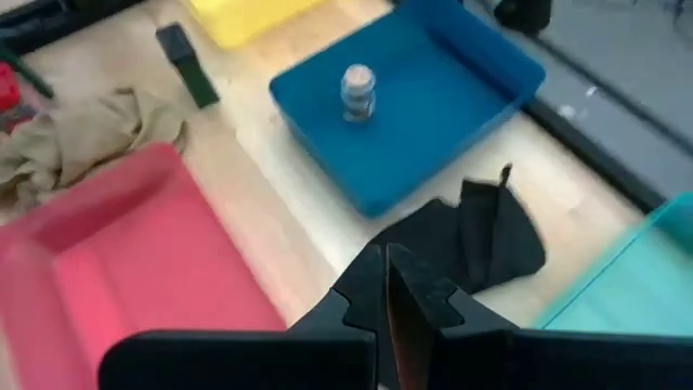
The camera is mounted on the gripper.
1. For the spot at pixel x=91, y=311 and the spot at pixel x=390, y=304, how much farther from the camera is the first in centimeters? Digits only.
25.4
2. Depth of the spot at pixel x=227, y=140 from the viewer in centimeters? Digits only.
42.6
3. Give me the range from the camera to the spot at pixel x=118, y=178. In centimeters, please. Digits only.
35.1
4. Find the distance between the spot at pixel x=171, y=283 and the spot at pixel x=227, y=140. In centimeters, please. Digits only.
17.6
5. Camera distance of the spot at pixel x=118, y=21 in centimeters? Digits only.
52.1
